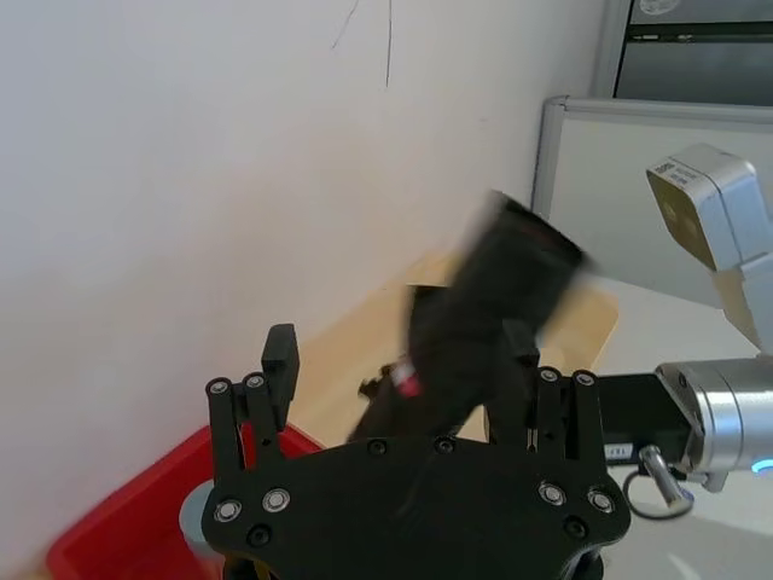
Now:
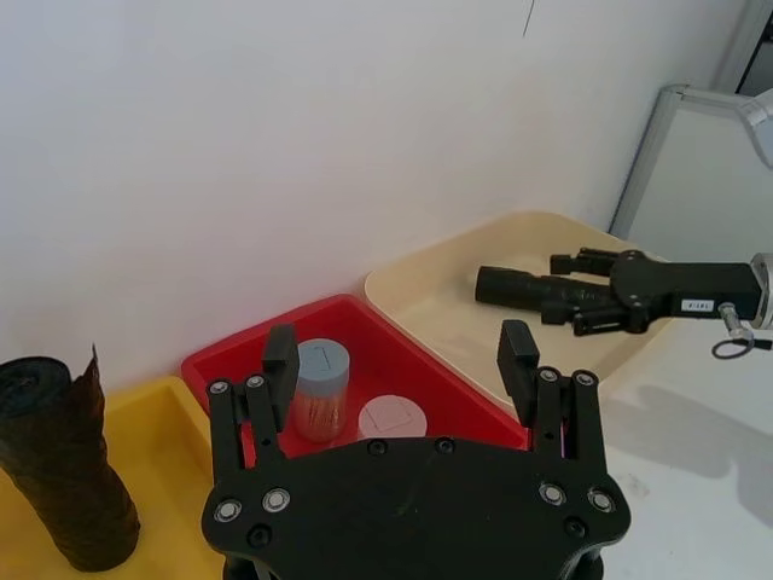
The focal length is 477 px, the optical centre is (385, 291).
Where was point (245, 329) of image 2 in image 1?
[127, 482]
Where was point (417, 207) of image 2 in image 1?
[312, 285]
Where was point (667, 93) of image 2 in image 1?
[550, 107]
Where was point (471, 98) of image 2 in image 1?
[346, 160]
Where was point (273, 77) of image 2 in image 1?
[84, 202]
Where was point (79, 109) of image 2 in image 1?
out of view
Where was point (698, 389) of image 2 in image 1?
hidden
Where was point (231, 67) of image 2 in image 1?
[17, 204]
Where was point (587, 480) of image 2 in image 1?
on the gripper
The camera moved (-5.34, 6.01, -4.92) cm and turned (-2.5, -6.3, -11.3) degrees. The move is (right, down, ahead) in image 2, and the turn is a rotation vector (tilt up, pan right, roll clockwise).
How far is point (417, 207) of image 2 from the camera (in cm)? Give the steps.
Match in image 1: (312, 285)
Lens distortion: small
With the camera's turn undone = (312, 285) rotated by (2.5, 6.3, 11.3) degrees = (369, 255)
Parallax in x = 369 − 417 = -48 px
Pixels from centre = 369 − 385 = -16 px
Depth = (focal length × move right − pixels from centre × move ahead) ÷ parallax = (477 × (-5.34) − (-16) × (-4.92)) ÷ (-48) = (-2547.18 − 78.72) ÷ (-48) = -2625.9 ÷ (-48) = 54.7 cm
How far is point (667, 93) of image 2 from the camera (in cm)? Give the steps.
Match in image 1: (550, 107)
Lens distortion: small
With the camera's turn undone = (550, 107) rotated by (2.5, 6.3, 11.3) degrees = (653, 117)
Parallax in y = 117 − 93 = 24 px
Pixels from centre = 117 − 291 = -174 px
Depth = (focal length × move down − pixels from centre × move ahead) ÷ parallax = (477 × 6.01 − (-174) × (-4.92)) ÷ 24 = (2866.77 − 856.08) ÷ 24 = 2010.69 ÷ 24 = 83.8 cm
